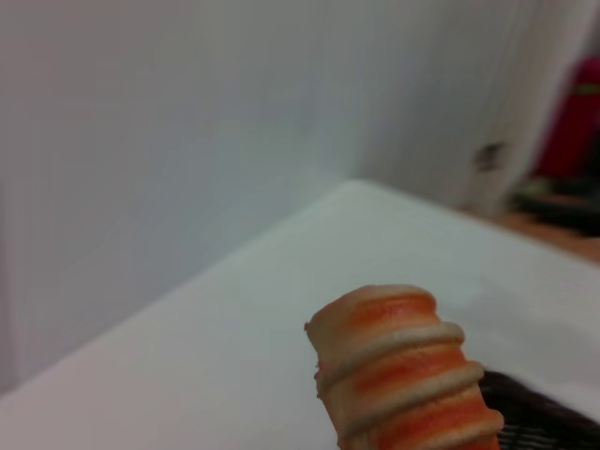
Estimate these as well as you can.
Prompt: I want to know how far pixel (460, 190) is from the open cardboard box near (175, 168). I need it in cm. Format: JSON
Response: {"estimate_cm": null}

